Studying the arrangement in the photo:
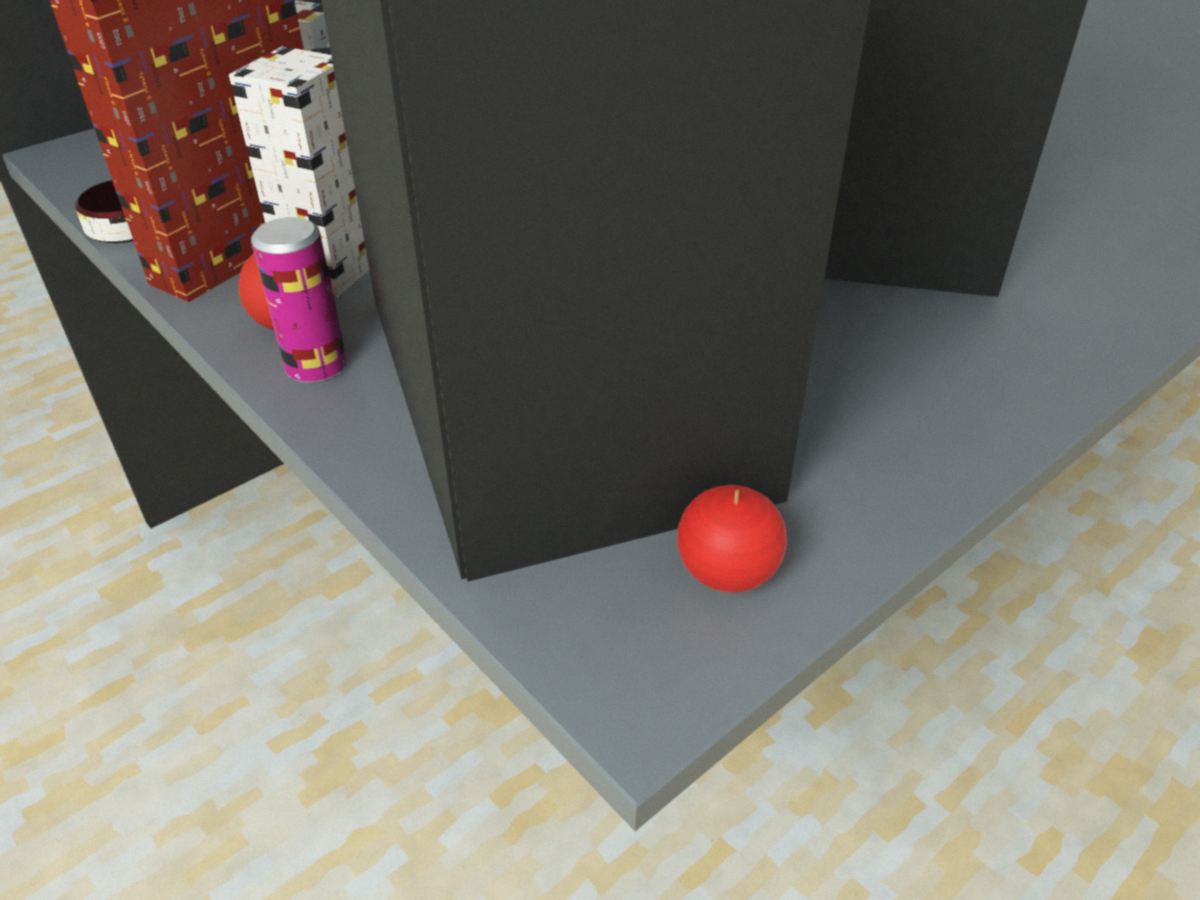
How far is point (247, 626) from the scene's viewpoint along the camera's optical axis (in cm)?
147.1

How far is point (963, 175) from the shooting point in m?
0.89

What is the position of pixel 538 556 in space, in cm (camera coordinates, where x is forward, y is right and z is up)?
(70.6, -4.3, -7.4)

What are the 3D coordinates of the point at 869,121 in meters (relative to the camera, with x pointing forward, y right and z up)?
(0.879, 0.234, 0.285)

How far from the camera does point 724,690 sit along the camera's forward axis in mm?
631

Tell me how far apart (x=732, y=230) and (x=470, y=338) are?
0.16 meters

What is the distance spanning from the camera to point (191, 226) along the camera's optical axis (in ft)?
3.07

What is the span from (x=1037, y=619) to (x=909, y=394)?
0.78m

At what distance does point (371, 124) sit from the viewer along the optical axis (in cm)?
60.9

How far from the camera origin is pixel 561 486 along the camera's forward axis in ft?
2.20

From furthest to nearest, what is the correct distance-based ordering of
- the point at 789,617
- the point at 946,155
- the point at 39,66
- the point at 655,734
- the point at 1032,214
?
the point at 39,66
the point at 1032,214
the point at 946,155
the point at 789,617
the point at 655,734

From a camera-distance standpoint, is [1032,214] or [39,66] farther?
[39,66]

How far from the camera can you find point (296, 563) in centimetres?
156.3

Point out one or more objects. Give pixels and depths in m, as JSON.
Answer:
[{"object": "can", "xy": [300, 298], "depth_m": 0.809}]

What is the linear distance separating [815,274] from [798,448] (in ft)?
0.69

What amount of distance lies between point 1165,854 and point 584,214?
113.0cm

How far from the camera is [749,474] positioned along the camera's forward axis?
0.72 meters

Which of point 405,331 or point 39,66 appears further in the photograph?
point 39,66
